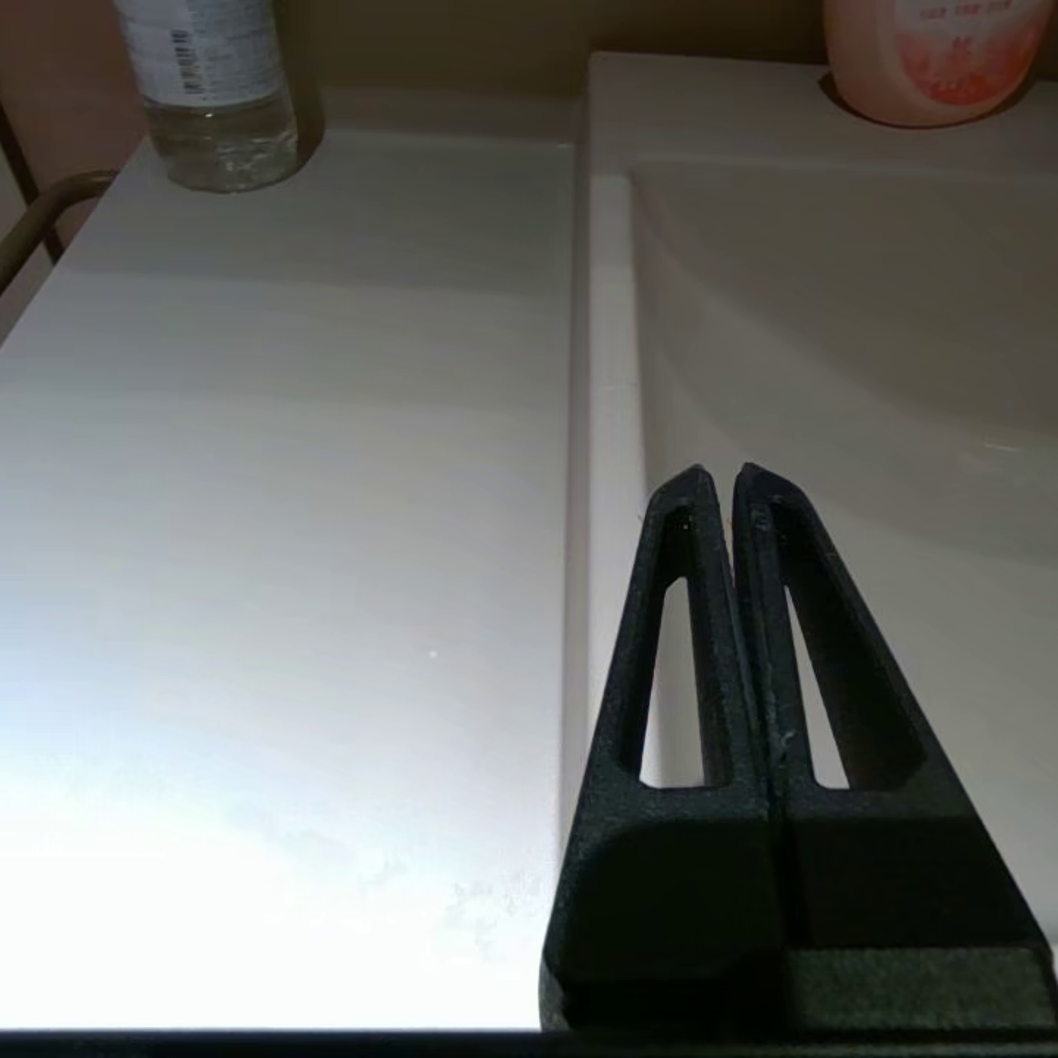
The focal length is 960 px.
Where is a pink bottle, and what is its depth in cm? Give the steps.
Position in the image: (927, 56)
Opposite edges: (830, 63), (1030, 63)
Size in pixels = 1030 - 830 = 200 px
True size ≈ 9.2 cm
Distance = focal length · true size / size in pixels = 960 · 9.2 / 200 = 44.2 cm
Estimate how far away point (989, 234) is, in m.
0.421
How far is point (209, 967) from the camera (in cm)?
22.9
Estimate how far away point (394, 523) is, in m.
0.328
